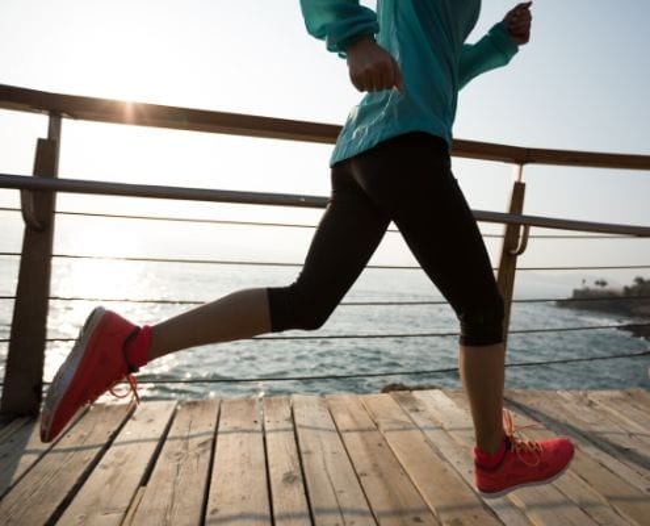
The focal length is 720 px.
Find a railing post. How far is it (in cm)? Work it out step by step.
Position in the image: (511, 247)
Edge pixels: (504, 341), (520, 165)
Span in the image = √((520 − 504)² + (341 − 165)²) = 177 px
True span ≈ 67.7 cm
Depth = focal length × true span ÷ span in the image = 720 × 67.7 ÷ 177 = 275.4 cm
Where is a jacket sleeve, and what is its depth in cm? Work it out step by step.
Position in the image: (486, 54)
Edge pixels: (458, 76), (508, 36)
Span in the image = √((508 − 458)² + (76 − 36)²) = 64 px
True span ≈ 16.4 cm
Depth = focal length × true span ÷ span in the image = 720 × 16.4 ÷ 64 = 184.5 cm
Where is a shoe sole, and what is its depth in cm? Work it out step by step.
Position in the image: (67, 372)
Edge pixels: (41, 438), (99, 307)
Span in the image = √((99 − 41)² + (438 − 307)²) = 143 px
True span ≈ 31.2 cm
Depth = focal length × true span ÷ span in the image = 720 × 31.2 ÷ 143 = 157.1 cm
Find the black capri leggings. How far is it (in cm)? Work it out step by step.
Position in the image: (423, 225)
Edge pixels: (268, 291), (478, 230)
Span in the image = √((478 − 268)² + (291 − 230)²) = 219 px
True span ≈ 46.5 cm
Depth = focal length × true span ÷ span in the image = 720 × 46.5 ÷ 219 = 152.9 cm
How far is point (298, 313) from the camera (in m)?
1.61
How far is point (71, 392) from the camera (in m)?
1.55
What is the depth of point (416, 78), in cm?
149.6
